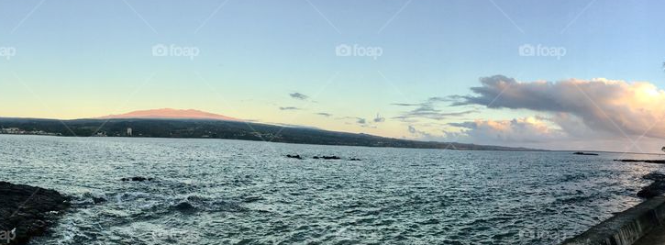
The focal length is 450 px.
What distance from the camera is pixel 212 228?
21.4 meters

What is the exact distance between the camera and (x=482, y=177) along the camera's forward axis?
6451cm

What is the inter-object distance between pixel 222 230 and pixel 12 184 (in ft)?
50.3

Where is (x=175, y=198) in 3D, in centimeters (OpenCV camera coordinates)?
(-1056, 513, 3060)

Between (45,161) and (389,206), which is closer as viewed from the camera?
(389,206)

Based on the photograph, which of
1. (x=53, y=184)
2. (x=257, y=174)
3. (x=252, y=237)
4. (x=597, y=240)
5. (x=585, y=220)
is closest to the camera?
(x=597, y=240)

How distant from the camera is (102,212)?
24055 mm

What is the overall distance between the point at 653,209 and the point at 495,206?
1041 cm

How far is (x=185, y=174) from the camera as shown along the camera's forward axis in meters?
51.6

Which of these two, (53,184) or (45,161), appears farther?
(45,161)

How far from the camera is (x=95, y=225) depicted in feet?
67.8

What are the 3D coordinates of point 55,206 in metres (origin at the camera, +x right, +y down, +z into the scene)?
(-14.28, 4.35, 23.54)

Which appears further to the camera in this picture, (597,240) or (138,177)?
(138,177)

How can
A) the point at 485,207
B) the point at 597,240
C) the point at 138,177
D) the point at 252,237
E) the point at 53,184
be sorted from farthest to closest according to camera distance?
the point at 138,177, the point at 53,184, the point at 485,207, the point at 252,237, the point at 597,240

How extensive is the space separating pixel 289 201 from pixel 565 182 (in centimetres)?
4055

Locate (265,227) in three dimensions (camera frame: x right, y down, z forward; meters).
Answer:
(-3.23, 5.06, 21.89)

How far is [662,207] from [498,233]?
32.3 ft

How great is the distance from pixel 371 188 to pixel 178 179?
19.3 meters

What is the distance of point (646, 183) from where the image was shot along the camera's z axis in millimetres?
54858

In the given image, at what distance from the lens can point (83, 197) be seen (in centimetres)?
2869

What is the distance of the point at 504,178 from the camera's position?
2497 inches

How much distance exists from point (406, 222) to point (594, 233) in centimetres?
960

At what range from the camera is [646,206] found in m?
23.4
